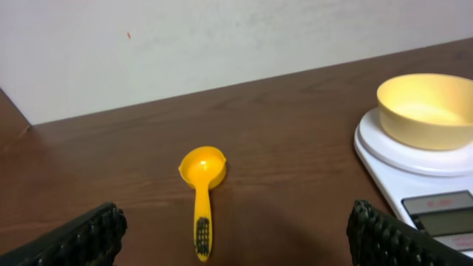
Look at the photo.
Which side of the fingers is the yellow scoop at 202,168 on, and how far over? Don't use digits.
left: five centimetres
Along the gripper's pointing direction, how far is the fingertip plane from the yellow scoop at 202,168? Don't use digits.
twenty-three centimetres
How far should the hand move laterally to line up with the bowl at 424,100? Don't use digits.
right: twenty-five centimetres
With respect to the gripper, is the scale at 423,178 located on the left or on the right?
right
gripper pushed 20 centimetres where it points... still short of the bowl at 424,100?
yes
